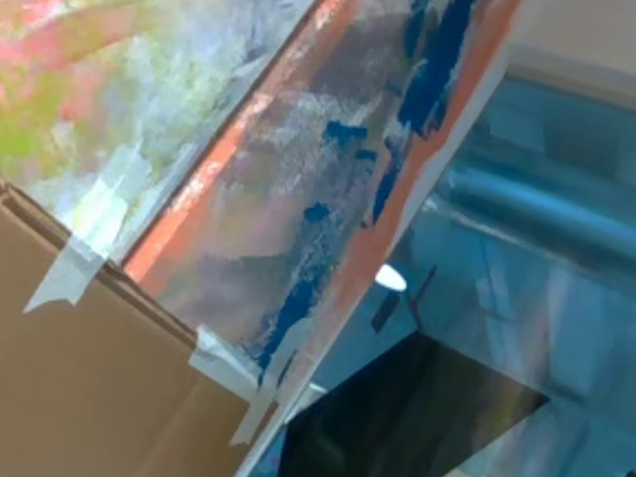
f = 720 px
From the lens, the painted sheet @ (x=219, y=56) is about 66 centimeters away.
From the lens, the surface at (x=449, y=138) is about 112 centimeters away.
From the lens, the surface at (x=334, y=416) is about 103 centimeters away.
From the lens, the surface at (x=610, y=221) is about 104 centimeters away.
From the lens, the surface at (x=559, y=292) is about 103 centimeters away.
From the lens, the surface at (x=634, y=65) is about 106 centimeters away.
